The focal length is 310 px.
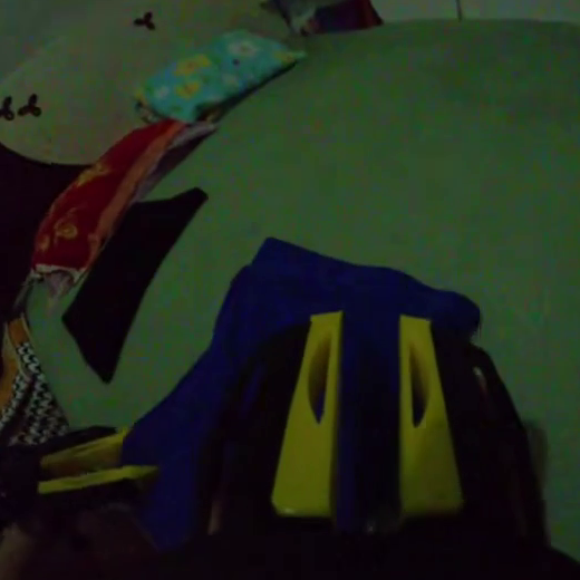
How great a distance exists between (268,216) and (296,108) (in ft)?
1.409

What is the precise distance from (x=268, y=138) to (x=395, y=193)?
0.398 meters

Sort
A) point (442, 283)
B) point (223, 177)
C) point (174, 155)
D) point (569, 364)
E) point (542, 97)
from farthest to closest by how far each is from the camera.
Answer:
point (174, 155) > point (223, 177) > point (542, 97) > point (442, 283) > point (569, 364)

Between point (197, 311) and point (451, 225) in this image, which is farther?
point (197, 311)

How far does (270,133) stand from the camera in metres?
0.664

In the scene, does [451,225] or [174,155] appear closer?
[451,225]

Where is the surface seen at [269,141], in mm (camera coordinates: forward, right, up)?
(635, -55, 309)

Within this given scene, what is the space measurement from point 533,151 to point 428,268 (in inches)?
9.34

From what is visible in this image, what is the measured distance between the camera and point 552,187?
0.251 meters

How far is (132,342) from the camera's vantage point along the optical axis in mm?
446

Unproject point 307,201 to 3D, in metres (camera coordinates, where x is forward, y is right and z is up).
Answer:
(0.421, 0.020, 0.120)

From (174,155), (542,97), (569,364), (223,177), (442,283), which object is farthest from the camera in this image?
(174,155)

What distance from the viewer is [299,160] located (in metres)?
0.512

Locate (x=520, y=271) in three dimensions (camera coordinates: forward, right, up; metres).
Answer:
(0.218, 0.192, 0.022)

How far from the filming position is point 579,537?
0.094 metres

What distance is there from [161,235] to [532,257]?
56.9cm

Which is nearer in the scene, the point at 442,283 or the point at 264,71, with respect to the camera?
the point at 442,283

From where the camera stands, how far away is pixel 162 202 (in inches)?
25.38

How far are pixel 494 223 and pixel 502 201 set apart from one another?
0.037m

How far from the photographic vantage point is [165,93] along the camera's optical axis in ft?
3.196

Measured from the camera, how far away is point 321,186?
0.429m

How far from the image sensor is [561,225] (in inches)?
8.71

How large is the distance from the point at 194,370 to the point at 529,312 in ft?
1.069
